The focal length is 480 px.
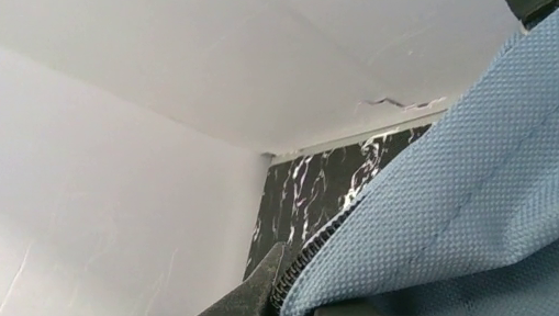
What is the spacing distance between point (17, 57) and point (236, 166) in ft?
1.25

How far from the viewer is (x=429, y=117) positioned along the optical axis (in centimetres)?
58.7

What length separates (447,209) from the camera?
8.8 cm

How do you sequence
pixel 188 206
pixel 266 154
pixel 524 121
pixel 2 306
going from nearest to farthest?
1. pixel 524 121
2. pixel 2 306
3. pixel 188 206
4. pixel 266 154

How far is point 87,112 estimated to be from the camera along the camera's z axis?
77.7cm

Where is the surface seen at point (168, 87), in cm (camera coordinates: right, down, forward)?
(-16.4, -10.5, 74.2)

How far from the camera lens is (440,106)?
1.890ft

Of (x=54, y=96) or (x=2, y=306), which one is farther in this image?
(x=54, y=96)

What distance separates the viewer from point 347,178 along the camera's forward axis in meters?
0.68

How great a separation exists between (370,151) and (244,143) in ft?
0.99

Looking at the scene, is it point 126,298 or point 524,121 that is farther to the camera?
point 126,298

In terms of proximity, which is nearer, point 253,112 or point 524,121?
point 524,121

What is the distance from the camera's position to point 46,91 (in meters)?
0.75

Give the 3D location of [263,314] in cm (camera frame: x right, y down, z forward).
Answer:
(-0.3, 2.8, 8.5)

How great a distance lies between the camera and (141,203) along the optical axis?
796 millimetres

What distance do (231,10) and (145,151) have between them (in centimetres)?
36.4

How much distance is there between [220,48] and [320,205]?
26.4 cm

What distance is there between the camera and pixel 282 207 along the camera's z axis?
2.600ft

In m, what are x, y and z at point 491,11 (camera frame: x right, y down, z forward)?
(0.193, -0.134, 0.428)

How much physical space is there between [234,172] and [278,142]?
114mm

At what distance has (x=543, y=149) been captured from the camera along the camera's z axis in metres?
0.09

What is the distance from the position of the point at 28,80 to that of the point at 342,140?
0.47 m

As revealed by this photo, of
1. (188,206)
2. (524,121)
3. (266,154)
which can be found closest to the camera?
(524,121)
